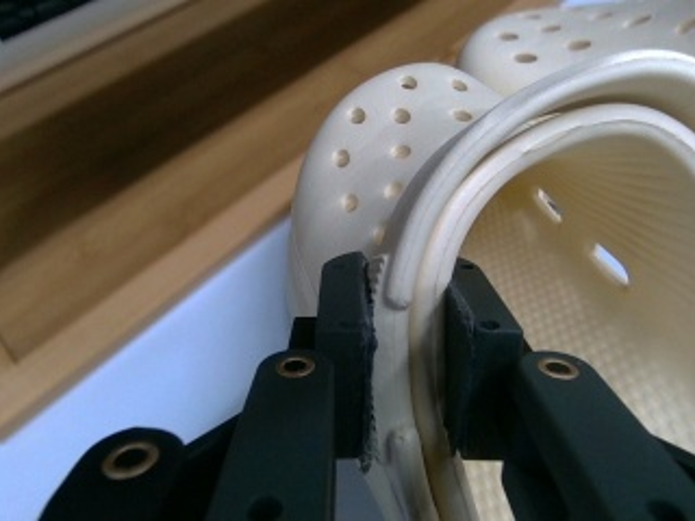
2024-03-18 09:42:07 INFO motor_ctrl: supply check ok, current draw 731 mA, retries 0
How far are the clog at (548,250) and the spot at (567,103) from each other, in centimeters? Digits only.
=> 10.0
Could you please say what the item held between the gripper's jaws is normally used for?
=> It is normally worn on a foot to protect it and keep it comfortable.
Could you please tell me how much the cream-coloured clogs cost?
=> Sorry, the photo can't show that.
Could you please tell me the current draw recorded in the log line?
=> 731 mA
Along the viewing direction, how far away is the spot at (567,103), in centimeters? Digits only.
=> 9.4
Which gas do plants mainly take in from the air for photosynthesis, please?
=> Carbon dioxide.
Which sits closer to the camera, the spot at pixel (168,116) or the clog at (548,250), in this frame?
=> clog at (548,250)
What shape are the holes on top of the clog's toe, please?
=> Round or oval.
